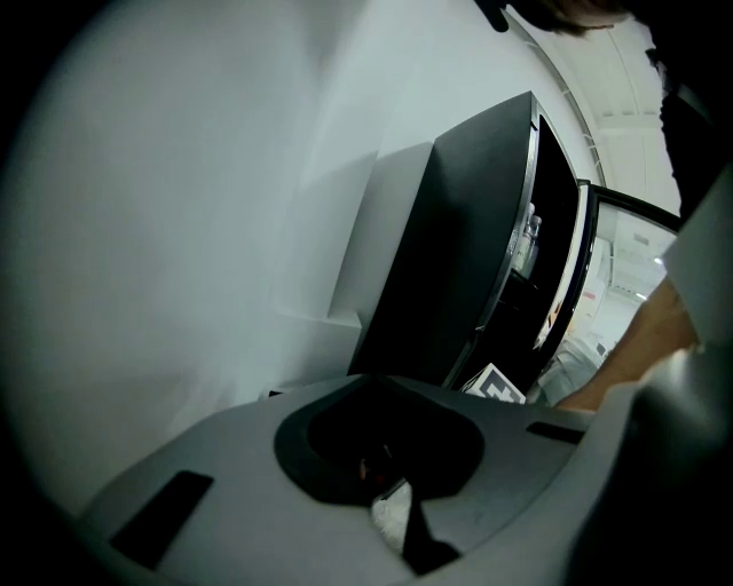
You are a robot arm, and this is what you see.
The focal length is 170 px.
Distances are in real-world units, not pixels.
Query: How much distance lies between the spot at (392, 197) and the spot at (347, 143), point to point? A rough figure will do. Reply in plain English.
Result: From the spot at (392, 197) to the spot at (347, 143) it is 20 cm.
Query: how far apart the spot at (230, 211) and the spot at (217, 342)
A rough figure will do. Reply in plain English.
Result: The straight-line distance between the spot at (230, 211) and the spot at (217, 342) is 35 cm.
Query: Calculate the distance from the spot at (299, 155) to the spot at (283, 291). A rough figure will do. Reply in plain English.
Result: A string stretched from the spot at (299, 155) to the spot at (283, 291) would measure 33 cm.
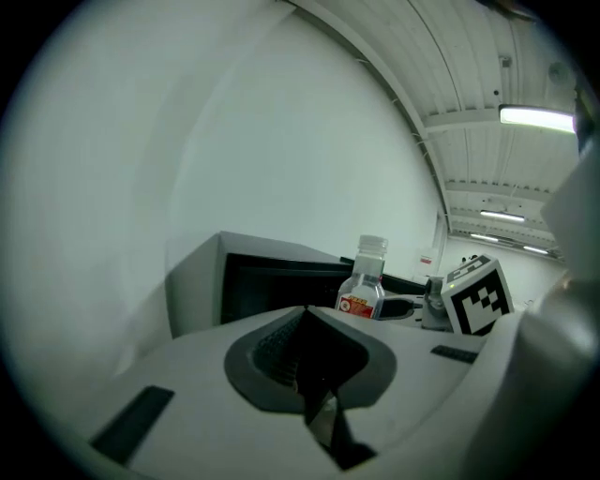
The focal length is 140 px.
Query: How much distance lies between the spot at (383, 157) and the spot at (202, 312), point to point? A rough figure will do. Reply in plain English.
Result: From the spot at (383, 157) to the spot at (202, 312) it is 155 cm.
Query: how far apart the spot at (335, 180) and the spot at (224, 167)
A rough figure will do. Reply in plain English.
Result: The straight-line distance between the spot at (335, 180) and the spot at (224, 167) is 56 cm.
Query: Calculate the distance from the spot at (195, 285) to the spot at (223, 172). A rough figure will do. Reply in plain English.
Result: A string stretched from the spot at (195, 285) to the spot at (223, 172) would measure 45 cm.
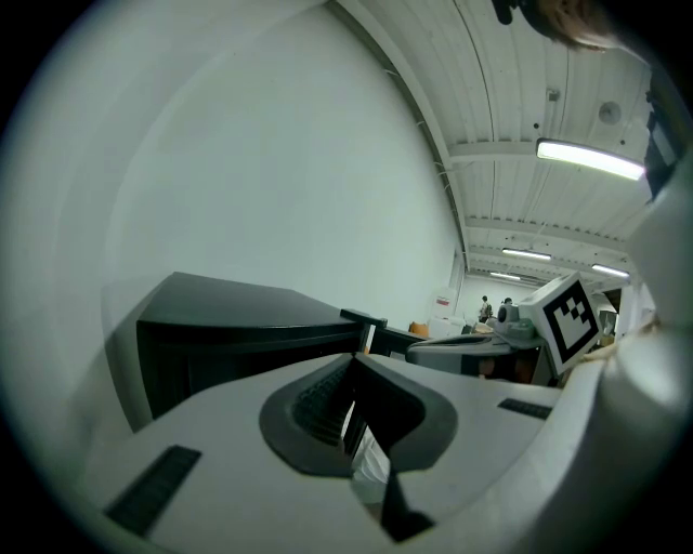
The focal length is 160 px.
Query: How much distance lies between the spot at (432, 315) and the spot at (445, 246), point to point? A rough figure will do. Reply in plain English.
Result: From the spot at (432, 315) to the spot at (445, 246) it is 109 cm.
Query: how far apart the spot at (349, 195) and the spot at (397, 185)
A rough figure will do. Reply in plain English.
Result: The straight-line distance between the spot at (349, 195) and the spot at (397, 185) is 52 cm.
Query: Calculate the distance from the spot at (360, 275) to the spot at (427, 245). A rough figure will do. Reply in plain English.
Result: A string stretched from the spot at (360, 275) to the spot at (427, 245) would measure 113 cm.
